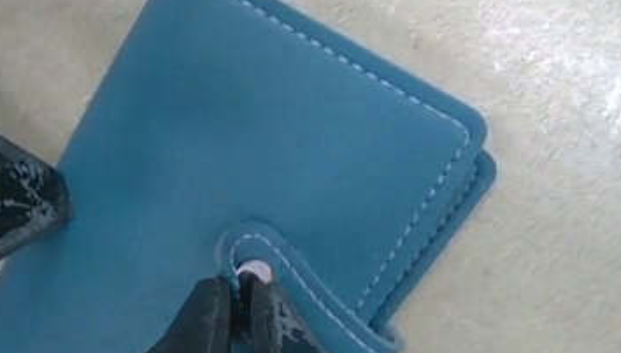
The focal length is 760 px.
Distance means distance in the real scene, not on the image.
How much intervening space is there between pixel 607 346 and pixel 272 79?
0.090 m

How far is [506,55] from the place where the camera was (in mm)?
159

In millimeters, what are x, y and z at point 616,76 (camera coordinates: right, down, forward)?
(61, -20, 157)

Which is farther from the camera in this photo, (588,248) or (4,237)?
(588,248)

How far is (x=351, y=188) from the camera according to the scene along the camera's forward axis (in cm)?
14.9

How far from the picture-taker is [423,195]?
0.486ft

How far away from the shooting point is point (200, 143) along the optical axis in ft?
0.507

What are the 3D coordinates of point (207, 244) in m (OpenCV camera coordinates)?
(-0.021, 0.014, 0.156)

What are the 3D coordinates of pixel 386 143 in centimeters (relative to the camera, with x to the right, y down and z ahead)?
(1.4, -0.6, 14.8)

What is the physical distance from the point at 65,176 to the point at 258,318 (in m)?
0.066

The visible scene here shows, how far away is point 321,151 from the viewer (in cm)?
15.0

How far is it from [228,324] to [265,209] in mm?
39

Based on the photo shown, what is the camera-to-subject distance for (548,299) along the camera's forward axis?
0.165 metres

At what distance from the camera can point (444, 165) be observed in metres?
0.147

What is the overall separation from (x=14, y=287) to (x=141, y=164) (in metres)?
0.042

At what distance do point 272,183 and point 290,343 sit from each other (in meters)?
0.051

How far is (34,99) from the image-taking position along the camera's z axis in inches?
6.77

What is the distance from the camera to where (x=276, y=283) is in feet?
0.468

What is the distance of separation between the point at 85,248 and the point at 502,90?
3.70 inches
